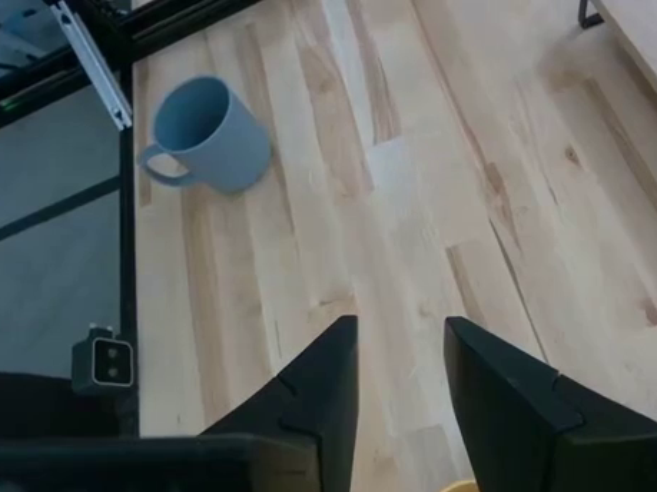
the grey-blue mug breadth ... 11.3 centimetres.
viewer distance to the grey-blue mug ... 44.3 centimetres.
